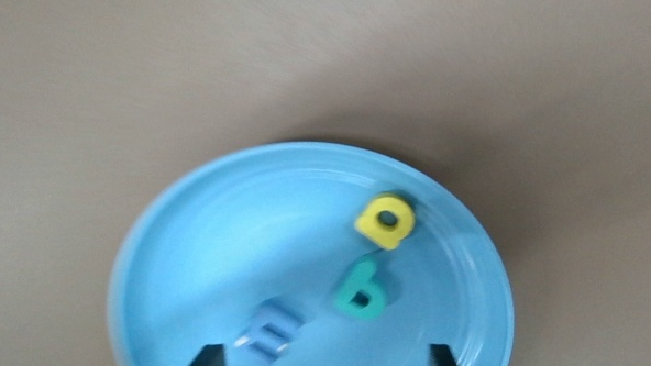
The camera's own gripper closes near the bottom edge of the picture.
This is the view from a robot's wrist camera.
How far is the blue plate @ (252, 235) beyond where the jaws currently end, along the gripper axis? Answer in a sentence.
For the fingertips to be even with the blue plate @ (252, 235), the arm must advance 5.1 cm.
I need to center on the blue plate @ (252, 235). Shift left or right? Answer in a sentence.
Relative to the end effector, the blue plate @ (252, 235) falls on the left.
